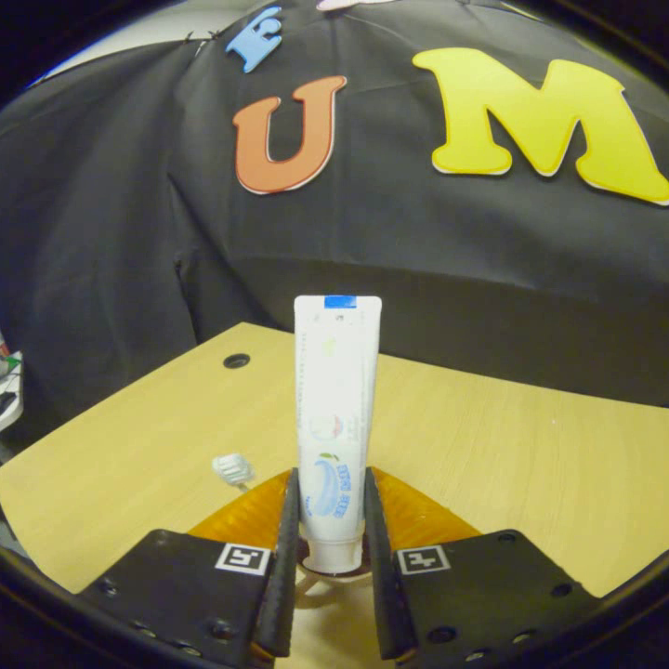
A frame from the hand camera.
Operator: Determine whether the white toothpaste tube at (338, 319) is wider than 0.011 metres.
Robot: Yes
